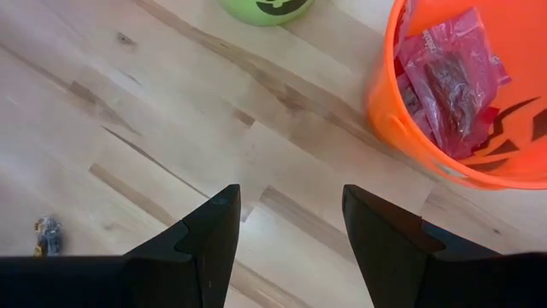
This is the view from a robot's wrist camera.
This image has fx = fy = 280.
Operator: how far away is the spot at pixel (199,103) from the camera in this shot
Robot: The depth is 26.8 cm.
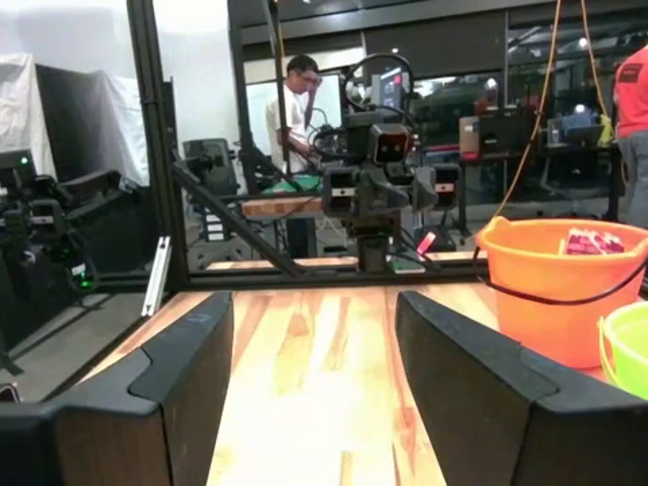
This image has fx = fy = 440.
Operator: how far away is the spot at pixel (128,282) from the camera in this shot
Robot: The depth is 83.5 cm.
